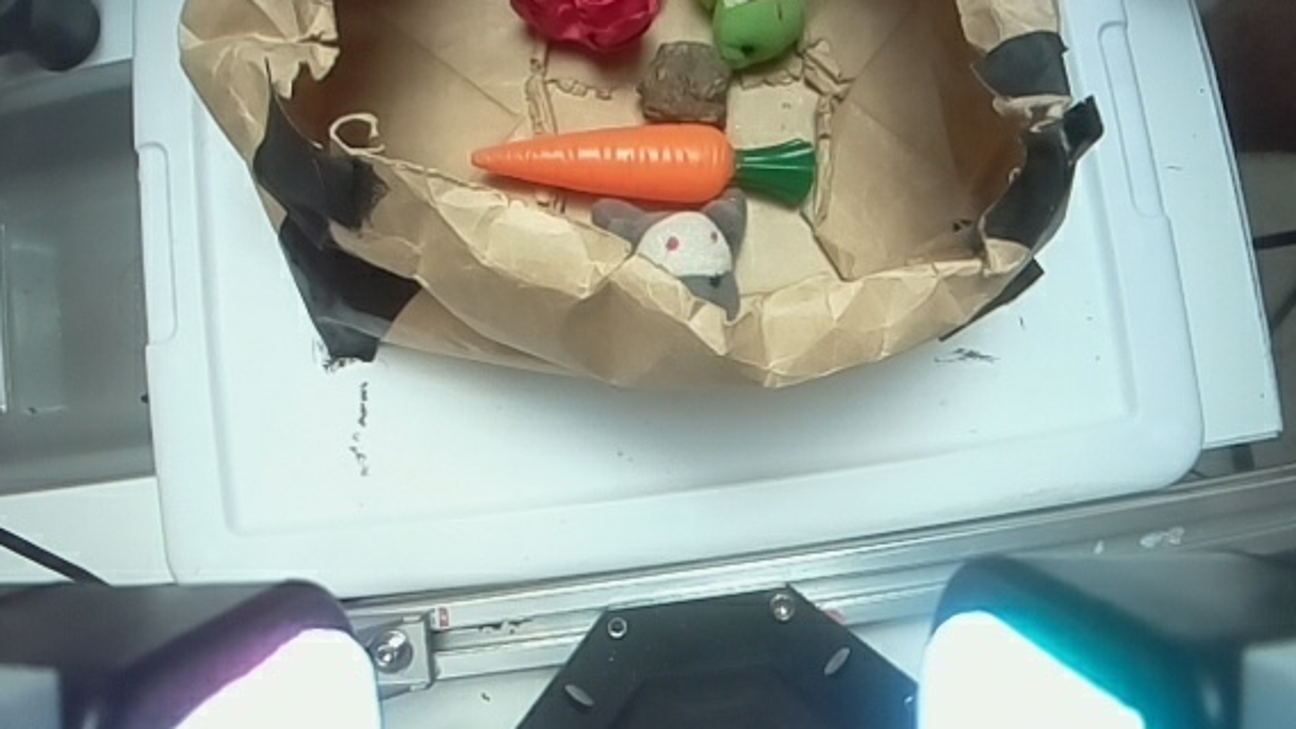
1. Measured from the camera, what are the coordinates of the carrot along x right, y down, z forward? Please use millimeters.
[-3, -74, 276]
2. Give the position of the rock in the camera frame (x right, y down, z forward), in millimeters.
[22, -103, 279]
